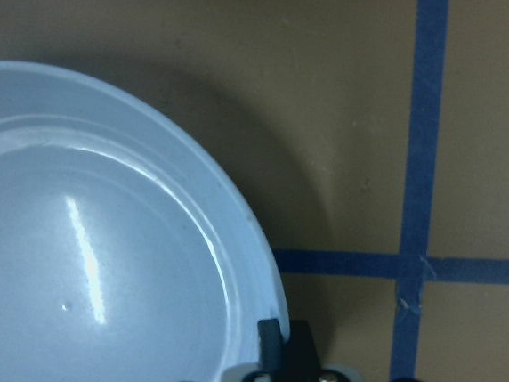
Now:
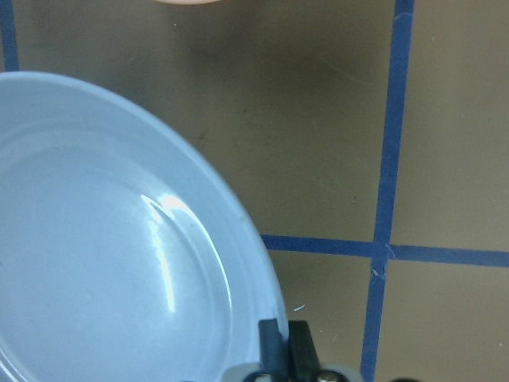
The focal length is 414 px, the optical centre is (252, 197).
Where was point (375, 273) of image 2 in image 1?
[403, 305]
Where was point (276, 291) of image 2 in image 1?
moved
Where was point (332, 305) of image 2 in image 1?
[335, 356]
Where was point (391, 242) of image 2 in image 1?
[429, 253]
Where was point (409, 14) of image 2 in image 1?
out of view
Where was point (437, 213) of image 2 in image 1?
[507, 202]
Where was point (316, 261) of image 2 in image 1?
[306, 287]
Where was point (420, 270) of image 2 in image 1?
[478, 297]
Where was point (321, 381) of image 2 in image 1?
on the gripper
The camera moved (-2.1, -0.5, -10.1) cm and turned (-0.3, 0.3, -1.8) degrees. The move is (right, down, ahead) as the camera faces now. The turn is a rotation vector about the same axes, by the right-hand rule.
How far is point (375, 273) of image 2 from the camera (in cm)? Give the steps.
Match in image 1: (403, 305)
Lens distortion: small
With the camera's turn undone = (403, 305) rotated by (0.3, -0.3, 1.8) degrees = (397, 307)
Shift in y = 307 - 273 = 34 px
Pixels from centre = 307 - 197 = 110 px
Depth = (focal length * move down - pixels from centre * move ahead) / shift = (414 * (-0.5) - 110 * (-10.1)) / 34 = (-207 - (-1111)) / 34 = 904 / 34 = 26.6 cm
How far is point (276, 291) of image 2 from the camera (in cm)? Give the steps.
Match in image 1: it moved, so can't triangulate
Estimated depth: about 14.8 cm
